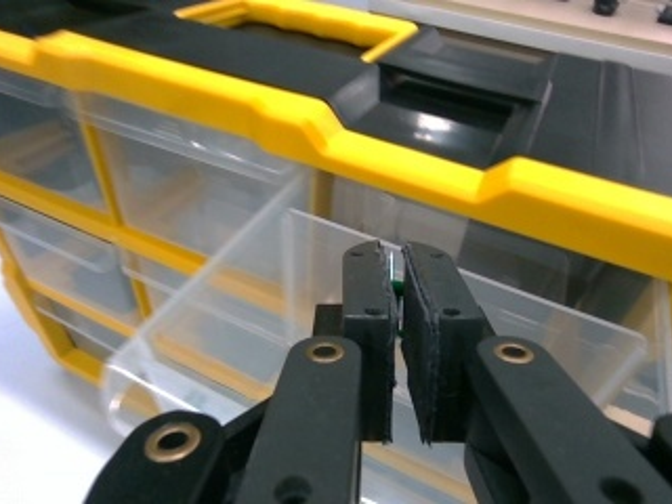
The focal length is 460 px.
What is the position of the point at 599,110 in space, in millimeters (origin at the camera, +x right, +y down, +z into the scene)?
(103, -55, 173)

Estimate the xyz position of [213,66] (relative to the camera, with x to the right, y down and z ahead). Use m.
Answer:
(-0.048, -0.072, 0.179)

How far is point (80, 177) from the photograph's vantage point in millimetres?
251

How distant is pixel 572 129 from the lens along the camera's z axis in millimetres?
158

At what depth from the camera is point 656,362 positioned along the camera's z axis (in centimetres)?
11.5

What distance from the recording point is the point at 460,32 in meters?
1.161

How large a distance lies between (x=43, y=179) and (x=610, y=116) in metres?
0.295

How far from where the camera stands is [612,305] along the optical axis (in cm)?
14.8

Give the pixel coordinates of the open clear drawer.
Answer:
[244, 309]

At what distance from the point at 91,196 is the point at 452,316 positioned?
243 mm

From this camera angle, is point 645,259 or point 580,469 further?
point 645,259

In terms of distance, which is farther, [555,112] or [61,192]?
[61,192]

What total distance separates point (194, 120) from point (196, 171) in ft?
0.106

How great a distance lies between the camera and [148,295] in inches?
11.45

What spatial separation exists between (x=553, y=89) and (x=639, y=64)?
3.655 feet

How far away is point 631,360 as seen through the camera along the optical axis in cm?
12.2

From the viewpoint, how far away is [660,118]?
17.1cm

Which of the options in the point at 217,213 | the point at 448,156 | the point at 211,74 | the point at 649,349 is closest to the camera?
the point at 649,349
